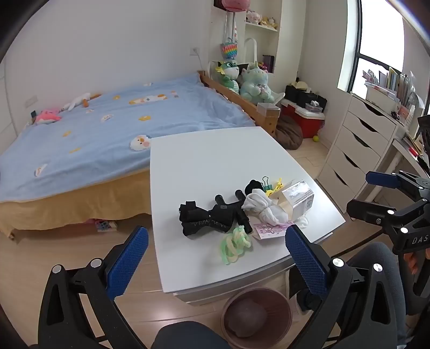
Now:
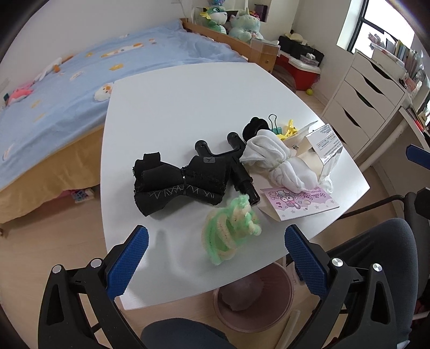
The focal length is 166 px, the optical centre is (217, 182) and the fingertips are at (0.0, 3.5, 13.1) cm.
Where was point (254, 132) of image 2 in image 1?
[251, 190]
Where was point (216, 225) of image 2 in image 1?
[226, 241]
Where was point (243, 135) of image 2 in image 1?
[245, 191]
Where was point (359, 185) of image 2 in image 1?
[333, 220]
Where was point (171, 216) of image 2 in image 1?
[200, 238]
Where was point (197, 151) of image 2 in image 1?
[216, 201]
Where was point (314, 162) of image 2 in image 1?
[288, 207]
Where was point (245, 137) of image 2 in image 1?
[246, 192]
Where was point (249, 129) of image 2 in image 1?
[249, 187]
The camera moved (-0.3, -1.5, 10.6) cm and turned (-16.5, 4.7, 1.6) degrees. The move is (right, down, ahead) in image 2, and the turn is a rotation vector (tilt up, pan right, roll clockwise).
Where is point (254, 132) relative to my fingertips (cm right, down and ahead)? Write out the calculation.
Same point in image 1: (251, 190)
Lens distortion: small
Corrected for the turn = (251, 190) rotated by (16.5, -4.7, -1.6) degrees = (237, 141)
Parallax in x = 237 - 254 = -17 px
Pixels from centre = 237 - 217 = 20 px
Depth = (focal length × move right - pixels from centre × move ahead) / parallax = (166 × (-0.3) - 20 × 10.6) / (-17) = (-49.8 - 212) / (-17) = -261.8 / (-17) = 15.4 cm
Right of the camera ≈ 3.7 cm
Down from the camera ≈ -4.8 cm
Offset = (right, down, depth) - fingertips = (3.7, -4.8, 15.4) - (0.0, 3.5, 13.1) = (3.7, -8.3, 2.3) cm
Would closing now pinch that exact spot? no
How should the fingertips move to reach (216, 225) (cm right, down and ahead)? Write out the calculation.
Same point in image 1: (226, 241)
Lens distortion: too large to triangulate
Depth ≈ 11.2 cm
Right of the camera = (x - centre x) × depth / focal length = (216 - 217) × 11.2 / 166 = -0.1 cm
Down from the camera = (y - centre y) × depth / focal length = (225 - 182) × 11.2 / 166 = 2.9 cm
Offset = (right, down, depth) - fingertips = (-0.1, 2.9, 11.2) - (0.0, 3.5, 13.1) = (-0.1, -0.6, -1.9) cm
Would closing now pinch that exact spot? yes
